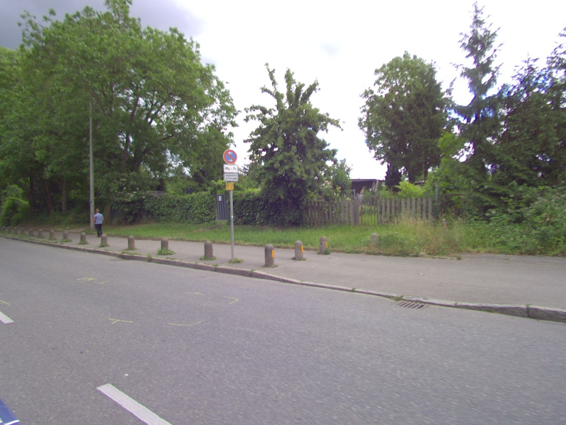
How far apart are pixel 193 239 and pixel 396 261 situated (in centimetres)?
1055

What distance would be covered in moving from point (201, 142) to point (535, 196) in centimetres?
1930

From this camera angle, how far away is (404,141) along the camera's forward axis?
30.3 meters

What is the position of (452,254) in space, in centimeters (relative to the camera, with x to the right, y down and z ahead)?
(495, 118, 1078)

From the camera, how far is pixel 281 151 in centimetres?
1787

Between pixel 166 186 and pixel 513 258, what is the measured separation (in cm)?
3291

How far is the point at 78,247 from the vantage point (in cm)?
1642

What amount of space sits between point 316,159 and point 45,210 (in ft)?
112

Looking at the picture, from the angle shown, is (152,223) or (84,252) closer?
(84,252)

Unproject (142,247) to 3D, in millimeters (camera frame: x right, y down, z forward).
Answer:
(-6197, 1522, 15611)

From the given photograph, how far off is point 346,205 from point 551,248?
8.82 meters

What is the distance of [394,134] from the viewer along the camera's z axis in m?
29.7

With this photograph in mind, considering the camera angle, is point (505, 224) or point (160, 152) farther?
point (160, 152)

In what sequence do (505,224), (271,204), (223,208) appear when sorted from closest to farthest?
(505,224) < (271,204) < (223,208)

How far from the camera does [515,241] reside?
11288 millimetres

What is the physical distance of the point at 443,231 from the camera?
1141 centimetres

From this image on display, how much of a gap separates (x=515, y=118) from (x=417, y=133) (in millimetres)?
13450

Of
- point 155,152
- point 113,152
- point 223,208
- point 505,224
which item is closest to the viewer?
point 505,224

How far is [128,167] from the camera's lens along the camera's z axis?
29.1 m

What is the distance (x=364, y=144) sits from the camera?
3724 centimetres

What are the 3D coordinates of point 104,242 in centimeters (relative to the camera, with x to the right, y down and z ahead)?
(-983, 159, 1938)

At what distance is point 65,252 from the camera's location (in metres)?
16.2

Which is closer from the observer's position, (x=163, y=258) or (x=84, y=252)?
(x=163, y=258)
